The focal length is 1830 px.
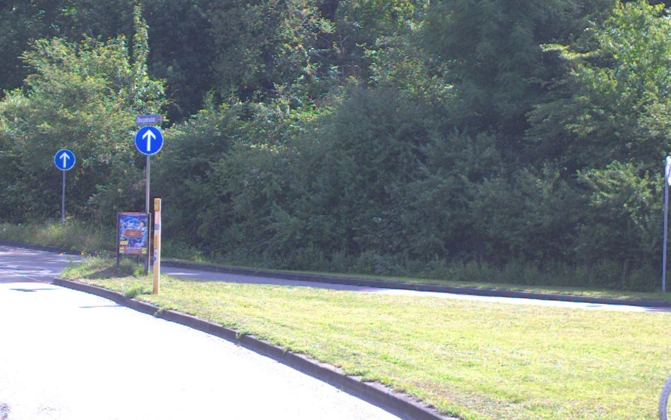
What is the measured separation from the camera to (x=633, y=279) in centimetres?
4131

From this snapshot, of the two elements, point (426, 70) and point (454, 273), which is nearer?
point (454, 273)

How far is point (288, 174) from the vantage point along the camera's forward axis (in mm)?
47621

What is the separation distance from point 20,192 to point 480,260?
18.5 meters

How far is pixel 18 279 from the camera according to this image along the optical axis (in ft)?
132

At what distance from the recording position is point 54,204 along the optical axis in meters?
57.0

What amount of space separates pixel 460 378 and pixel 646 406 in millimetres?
3318

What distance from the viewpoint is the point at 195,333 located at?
27.4m

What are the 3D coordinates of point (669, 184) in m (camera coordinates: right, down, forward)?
(7.48, -0.57, 41.20)

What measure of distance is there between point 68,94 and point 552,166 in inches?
843

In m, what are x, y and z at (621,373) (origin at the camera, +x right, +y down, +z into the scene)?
(3.16, 1.80, 20.31)

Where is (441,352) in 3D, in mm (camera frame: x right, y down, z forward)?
(1301, 1746, 22535)

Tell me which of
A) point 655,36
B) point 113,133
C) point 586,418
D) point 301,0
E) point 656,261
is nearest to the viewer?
point 586,418

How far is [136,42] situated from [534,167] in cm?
1541

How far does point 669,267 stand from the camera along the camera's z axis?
4155cm

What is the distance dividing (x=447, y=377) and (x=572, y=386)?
1.39 meters

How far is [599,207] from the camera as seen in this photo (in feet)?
140

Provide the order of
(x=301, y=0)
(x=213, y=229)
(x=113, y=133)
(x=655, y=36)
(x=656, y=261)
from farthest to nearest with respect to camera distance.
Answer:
(x=301, y=0) > (x=113, y=133) > (x=213, y=229) > (x=655, y=36) > (x=656, y=261)

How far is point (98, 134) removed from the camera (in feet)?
172

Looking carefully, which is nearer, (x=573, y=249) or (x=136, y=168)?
(x=573, y=249)

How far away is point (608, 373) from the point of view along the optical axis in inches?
799

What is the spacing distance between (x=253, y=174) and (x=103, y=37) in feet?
67.5

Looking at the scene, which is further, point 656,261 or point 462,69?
point 462,69
